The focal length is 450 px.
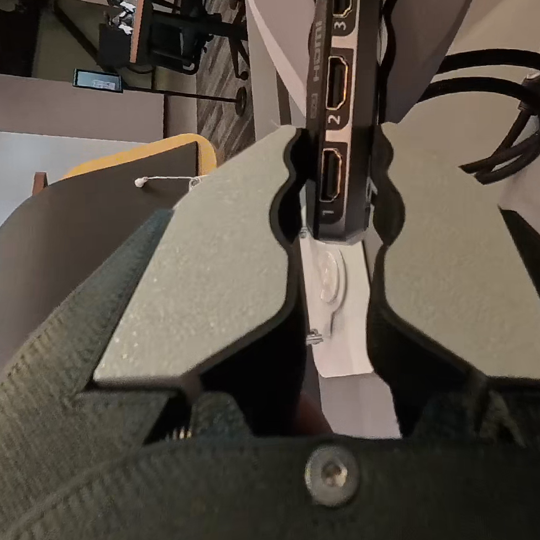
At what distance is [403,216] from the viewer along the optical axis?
0.088 m

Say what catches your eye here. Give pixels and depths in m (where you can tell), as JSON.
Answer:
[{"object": "coiled black HDMI cable", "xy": [535, 113]}, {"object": "dark HDMI switch", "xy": [343, 72], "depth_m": 0.114}]

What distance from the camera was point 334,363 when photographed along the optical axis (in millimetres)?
573

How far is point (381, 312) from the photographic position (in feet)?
0.239

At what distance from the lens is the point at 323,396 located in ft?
2.022

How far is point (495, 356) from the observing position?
6.5 cm

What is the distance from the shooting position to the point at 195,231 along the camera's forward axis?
0.091 m

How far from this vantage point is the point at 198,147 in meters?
0.510

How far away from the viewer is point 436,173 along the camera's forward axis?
0.097 meters
